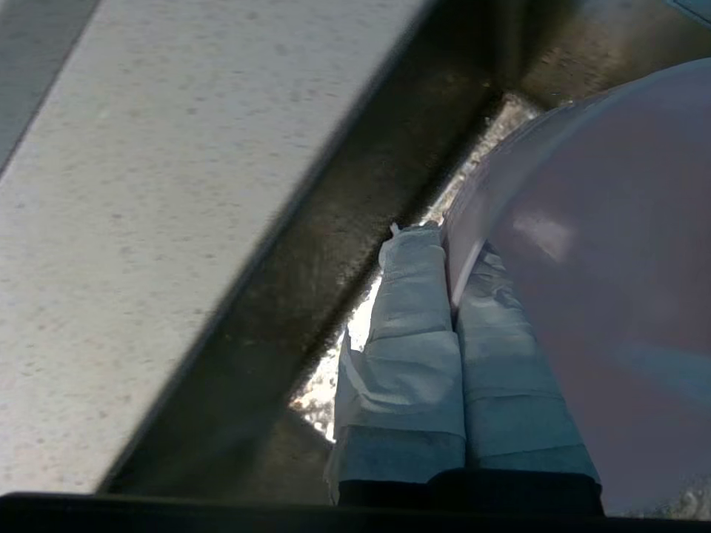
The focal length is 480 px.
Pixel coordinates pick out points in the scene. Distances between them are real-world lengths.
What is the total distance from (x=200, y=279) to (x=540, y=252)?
176 mm

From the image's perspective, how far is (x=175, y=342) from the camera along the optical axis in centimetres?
26.6

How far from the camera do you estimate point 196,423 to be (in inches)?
13.21

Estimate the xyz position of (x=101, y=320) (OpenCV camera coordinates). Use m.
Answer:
(-0.140, 0.030, 0.276)

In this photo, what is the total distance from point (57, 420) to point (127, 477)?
0.174 ft

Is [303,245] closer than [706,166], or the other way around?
[706,166]

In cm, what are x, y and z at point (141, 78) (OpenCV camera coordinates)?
(-11.2, -9.9, 26.2)

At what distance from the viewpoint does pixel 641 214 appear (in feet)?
0.498

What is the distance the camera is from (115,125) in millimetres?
268

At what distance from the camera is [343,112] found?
235 mm

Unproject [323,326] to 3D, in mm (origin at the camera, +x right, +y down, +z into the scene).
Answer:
(-28, 54, 438)

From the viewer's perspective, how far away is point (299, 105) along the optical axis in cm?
23.8

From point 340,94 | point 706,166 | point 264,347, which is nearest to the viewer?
point 706,166

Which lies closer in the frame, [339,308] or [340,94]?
[340,94]

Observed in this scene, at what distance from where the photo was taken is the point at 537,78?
37.2cm

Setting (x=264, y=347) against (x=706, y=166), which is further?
(x=264, y=347)

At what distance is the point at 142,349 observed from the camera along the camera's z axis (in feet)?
0.887

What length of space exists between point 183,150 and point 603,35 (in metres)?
0.244

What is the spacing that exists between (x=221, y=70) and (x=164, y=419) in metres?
0.199

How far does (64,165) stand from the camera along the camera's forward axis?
27.9 centimetres

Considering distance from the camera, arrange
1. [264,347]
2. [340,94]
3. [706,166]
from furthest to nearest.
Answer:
[264,347] → [340,94] → [706,166]

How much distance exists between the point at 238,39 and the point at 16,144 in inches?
5.83

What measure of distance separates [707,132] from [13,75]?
12.73 inches
